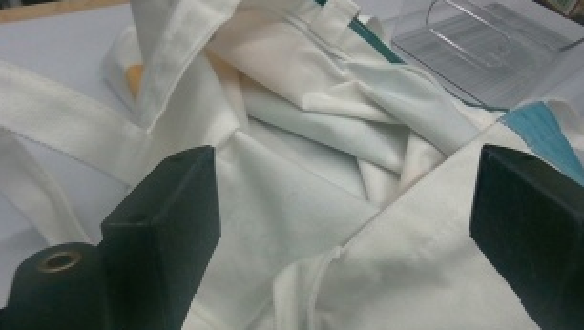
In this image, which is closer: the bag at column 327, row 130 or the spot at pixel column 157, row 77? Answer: the spot at pixel column 157, row 77
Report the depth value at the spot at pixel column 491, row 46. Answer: 40.4 cm
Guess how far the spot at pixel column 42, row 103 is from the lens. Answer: 15.6 cm
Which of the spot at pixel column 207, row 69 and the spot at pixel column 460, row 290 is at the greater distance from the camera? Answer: the spot at pixel column 207, row 69
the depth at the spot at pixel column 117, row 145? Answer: 17.2 cm
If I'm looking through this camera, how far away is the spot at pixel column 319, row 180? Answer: 19.8 cm
